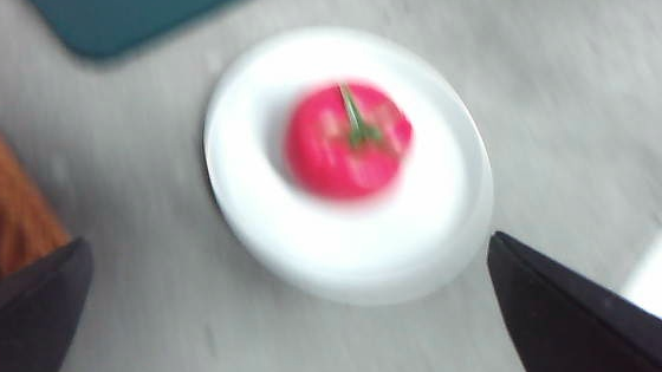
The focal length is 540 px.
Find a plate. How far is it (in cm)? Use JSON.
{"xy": [261, 193], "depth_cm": 33.6}
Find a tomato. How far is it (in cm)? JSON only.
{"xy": [351, 139], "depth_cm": 30.6}
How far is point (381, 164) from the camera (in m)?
0.31
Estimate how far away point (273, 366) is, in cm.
29.1
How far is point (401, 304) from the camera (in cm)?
32.2
